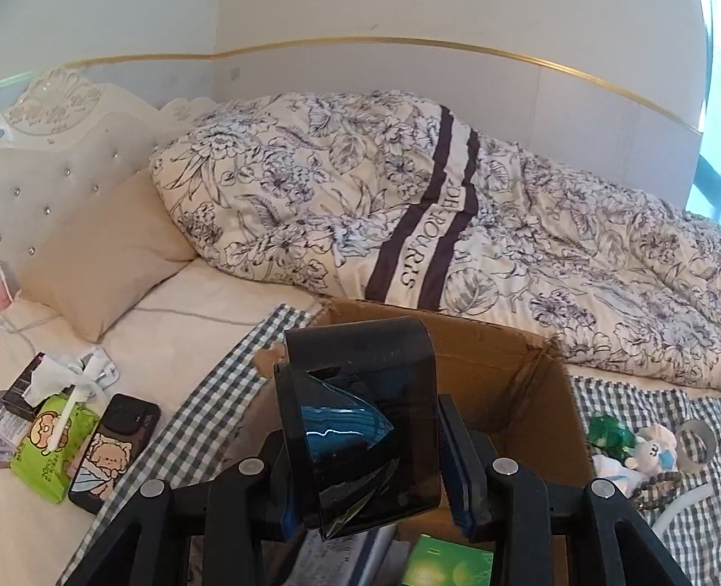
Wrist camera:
If you stretched a string from pixel (150, 353) straight to pixel (422, 554), how long would it be (inches)?
17.6 inches.

Distance from camera: which is greater, pixel (150, 353) or pixel (195, 96)?
Pixel (195, 96).

Tell me if pixel (461, 177) is nearer to the camera than 40 inches. Reply YES or NO.
YES.

Guess how far pixel (386, 48) is from the lens. In inches, please.
38.8 inches.

Please give distance of pixel (195, 96) from pixel (461, 177). In inches, please.
46.1 inches.

how far away is pixel (422, 554) from the camera in this shot
In inches, please.
6.7 inches.

If I'm looking through this camera, how far away is pixel (594, 278) (inches)?
21.4 inches.

Based on this photo, what's the distance between pixel (180, 98) and pixel (594, 278) (inches)?
58.2 inches.

